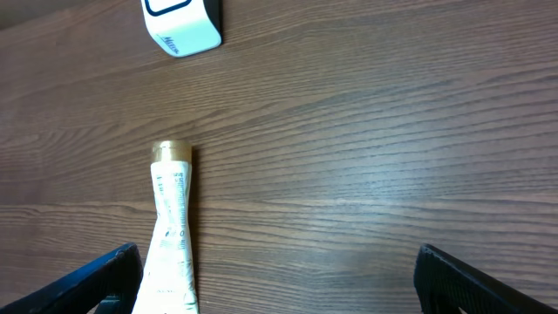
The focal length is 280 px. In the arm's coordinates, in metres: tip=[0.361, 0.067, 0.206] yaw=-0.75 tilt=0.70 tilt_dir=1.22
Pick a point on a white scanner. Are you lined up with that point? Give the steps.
White scanner: pixel (183, 21)
Spot straight below the gripper: (341, 230)
Offset right in the image ~ -0.179 m
Offset up in the image ~ 0.251 m
Image right, in the arm's axes = (cos(yaw), sin(yaw)) = (cos(-0.75), sin(-0.75)) = (0.732, -0.682)
Image up, in the arm's axes = (-sin(yaw), cos(yaw)) = (0.682, 0.732)
Move = offset right * image right + offset up * image up = -0.179 * (0.732, -0.682) + 0.251 * (0.682, 0.732) = (0.040, 0.306) m
Target = tip + move = (0.361, 0.067) + (0.040, 0.306) = (0.401, 0.373) m
Length of the move = sqrt(0.040**2 + 0.306**2) = 0.309 m
Lined up (within 0.02 m)? 0.309 >= 0.02, so no
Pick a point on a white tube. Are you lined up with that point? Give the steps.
White tube: pixel (167, 291)
Spot straight below the gripper: (341, 230)
Offset right in the image ~ -0.187 m
Offset up in the image ~ -0.069 m
Image right, in the arm's axes = (cos(yaw), sin(yaw)) = (cos(-0.75), sin(-0.75)) = (0.732, -0.682)
Image up, in the arm's axes = (-sin(yaw), cos(yaw)) = (0.682, 0.732)
Move = offset right * image right + offset up * image up = -0.187 * (0.732, -0.682) + (-0.069) * (0.682, 0.732) = (-0.184, 0.077) m
Target = tip + move = (0.361, 0.067) + (-0.184, 0.077) = (0.177, 0.144) m
Length of the move = sqrt((-0.184)**2 + 0.077**2) = 0.199 m
Lined up (within 0.02 m)? 0.199 >= 0.02, so no
